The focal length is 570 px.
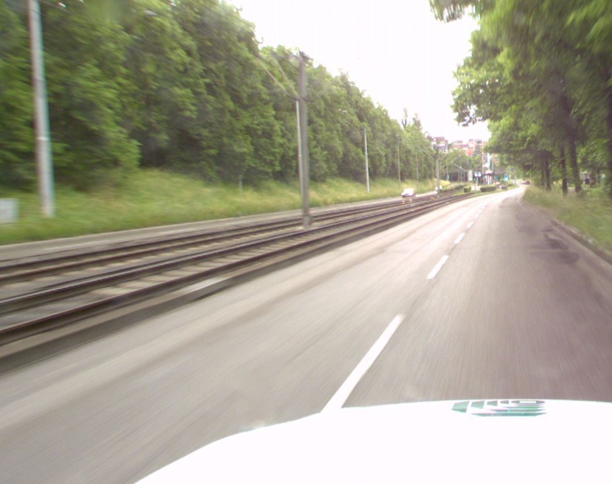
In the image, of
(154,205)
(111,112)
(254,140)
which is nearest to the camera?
(111,112)

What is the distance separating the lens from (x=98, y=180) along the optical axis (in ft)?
117

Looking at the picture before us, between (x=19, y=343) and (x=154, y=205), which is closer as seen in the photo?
(x=19, y=343)

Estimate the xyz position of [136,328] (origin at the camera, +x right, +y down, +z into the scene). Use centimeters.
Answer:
(-176, 94, 761)

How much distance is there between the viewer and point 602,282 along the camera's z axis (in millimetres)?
8111

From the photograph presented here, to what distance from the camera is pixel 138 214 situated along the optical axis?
35.3 m

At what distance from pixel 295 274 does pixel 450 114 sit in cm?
1535

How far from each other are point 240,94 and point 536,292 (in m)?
48.4

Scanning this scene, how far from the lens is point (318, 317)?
735 centimetres

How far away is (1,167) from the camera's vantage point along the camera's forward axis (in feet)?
101

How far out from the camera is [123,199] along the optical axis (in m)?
36.3

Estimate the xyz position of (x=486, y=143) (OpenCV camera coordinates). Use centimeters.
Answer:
(1468, -784, 4488)

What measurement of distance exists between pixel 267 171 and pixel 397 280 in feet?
145

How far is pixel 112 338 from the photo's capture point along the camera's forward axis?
7.17 metres

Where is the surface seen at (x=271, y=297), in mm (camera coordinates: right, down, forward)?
(-384, 781, 8990)

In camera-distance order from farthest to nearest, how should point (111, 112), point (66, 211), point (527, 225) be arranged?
point (111, 112), point (66, 211), point (527, 225)

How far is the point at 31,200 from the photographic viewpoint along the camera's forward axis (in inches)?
1232

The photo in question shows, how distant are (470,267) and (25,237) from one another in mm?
21026

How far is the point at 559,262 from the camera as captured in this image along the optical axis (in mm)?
10695

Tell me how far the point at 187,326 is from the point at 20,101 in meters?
26.8

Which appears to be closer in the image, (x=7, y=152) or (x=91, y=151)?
(x=7, y=152)

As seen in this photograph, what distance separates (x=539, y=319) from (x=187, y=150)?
146 ft

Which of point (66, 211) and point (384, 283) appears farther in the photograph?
point (66, 211)
